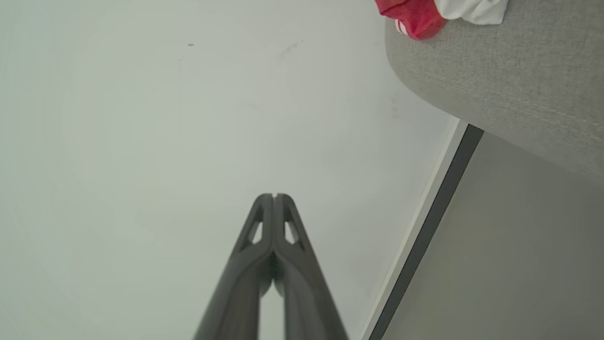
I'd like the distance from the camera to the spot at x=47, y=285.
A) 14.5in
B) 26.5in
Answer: B) 26.5in
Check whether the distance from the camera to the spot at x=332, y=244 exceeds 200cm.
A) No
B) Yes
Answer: A) No
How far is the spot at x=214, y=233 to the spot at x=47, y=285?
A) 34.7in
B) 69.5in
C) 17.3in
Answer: C) 17.3in
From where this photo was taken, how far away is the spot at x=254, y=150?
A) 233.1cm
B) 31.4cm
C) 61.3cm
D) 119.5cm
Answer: C) 61.3cm
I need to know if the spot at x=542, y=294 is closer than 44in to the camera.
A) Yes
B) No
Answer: A) Yes
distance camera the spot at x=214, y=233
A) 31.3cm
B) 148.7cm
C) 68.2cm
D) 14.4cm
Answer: C) 68.2cm
